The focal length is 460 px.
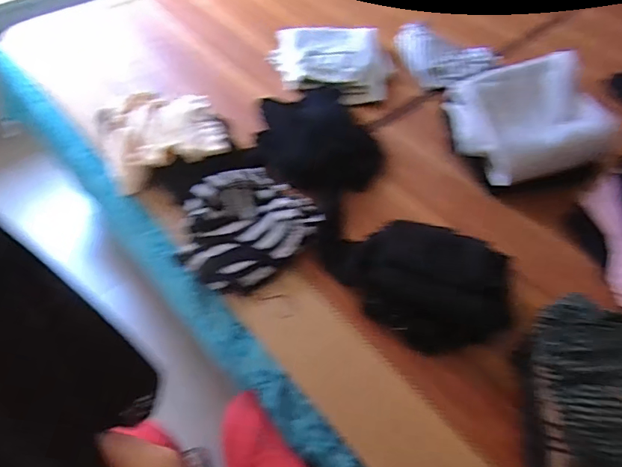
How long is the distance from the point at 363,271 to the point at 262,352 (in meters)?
0.199

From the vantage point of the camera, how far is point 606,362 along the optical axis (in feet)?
1.690

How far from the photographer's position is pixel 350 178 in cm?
87.0

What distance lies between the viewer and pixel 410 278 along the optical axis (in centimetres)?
70.6

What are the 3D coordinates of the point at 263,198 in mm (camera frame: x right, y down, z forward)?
(-80, -59, 773)

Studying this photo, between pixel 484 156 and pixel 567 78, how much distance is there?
20.0 cm

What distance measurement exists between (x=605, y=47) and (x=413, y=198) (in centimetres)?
83.4

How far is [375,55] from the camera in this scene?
1100 mm

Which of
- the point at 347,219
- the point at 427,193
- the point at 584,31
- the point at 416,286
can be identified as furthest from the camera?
the point at 584,31

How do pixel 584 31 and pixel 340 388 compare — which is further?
pixel 584 31

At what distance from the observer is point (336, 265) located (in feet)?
2.393

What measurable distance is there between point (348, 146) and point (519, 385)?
531 mm

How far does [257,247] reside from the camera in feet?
2.370

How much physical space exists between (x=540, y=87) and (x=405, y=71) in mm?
332

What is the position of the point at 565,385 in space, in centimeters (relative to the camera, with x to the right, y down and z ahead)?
(30.1, 17.9, 54.0)

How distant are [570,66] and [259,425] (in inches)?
31.96

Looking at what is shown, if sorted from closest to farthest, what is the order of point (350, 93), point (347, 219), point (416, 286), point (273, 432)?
point (273, 432)
point (416, 286)
point (347, 219)
point (350, 93)

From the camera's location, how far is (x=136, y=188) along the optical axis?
0.822 metres

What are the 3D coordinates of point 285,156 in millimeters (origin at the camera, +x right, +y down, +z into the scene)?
(-48, -144, 859)

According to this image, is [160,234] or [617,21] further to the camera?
[617,21]

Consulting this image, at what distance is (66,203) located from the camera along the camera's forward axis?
1.525 metres

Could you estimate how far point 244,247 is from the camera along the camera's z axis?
0.721 meters

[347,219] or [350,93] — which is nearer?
[347,219]
